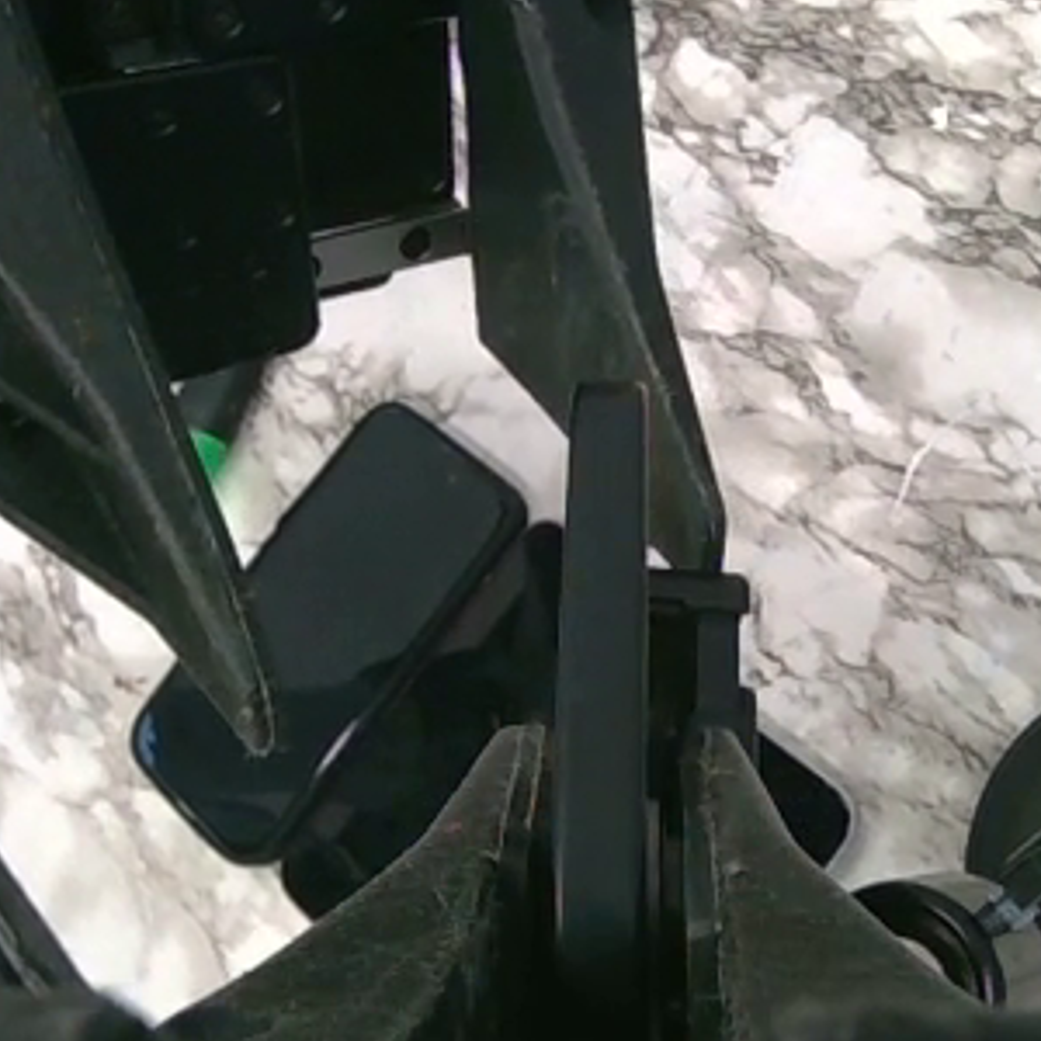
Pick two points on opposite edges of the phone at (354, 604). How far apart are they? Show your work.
Actual size ≈ 15.0 cm
Edges: (184, 813), (474, 458)
Apparent size = sqrt((474 - 184)^2 + (813 - 458)^2) = 458 px
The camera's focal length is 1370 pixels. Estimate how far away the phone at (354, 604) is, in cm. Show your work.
Distance from the camera = focal length * actual size / apparent size = 1370 * 15.0 / 458 = 44.9 cm
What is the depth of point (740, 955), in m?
0.083
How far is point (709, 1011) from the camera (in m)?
0.075
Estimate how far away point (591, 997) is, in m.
0.104
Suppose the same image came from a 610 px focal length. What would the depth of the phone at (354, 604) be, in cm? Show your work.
Distance from the camera = focal length * actual size / apparent size = 610 * 15.0 / 458 = 20.0 cm
